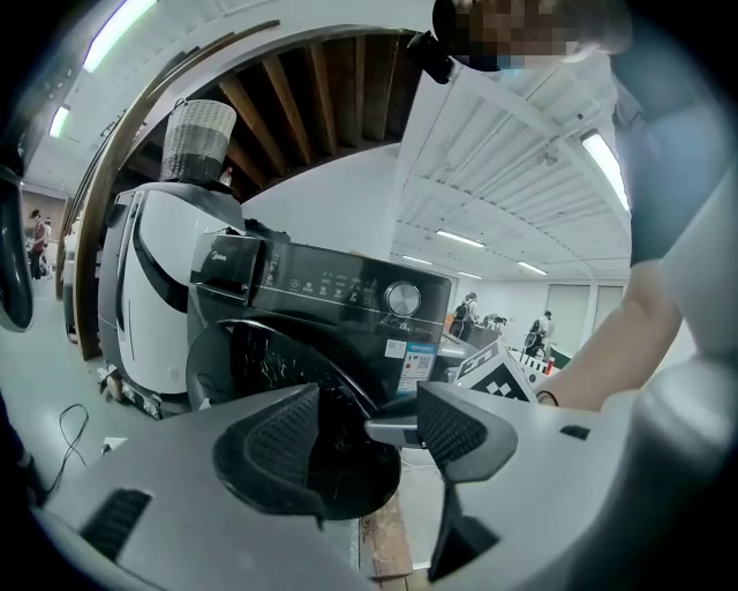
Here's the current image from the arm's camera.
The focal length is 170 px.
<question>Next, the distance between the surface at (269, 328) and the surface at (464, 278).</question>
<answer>618 cm.</answer>
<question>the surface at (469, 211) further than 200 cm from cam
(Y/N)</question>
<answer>Y.</answer>
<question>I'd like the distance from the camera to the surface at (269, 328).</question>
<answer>29 cm.</answer>
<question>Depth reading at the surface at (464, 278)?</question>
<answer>542 cm.</answer>
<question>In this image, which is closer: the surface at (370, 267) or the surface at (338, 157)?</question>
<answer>The surface at (370, 267).</answer>
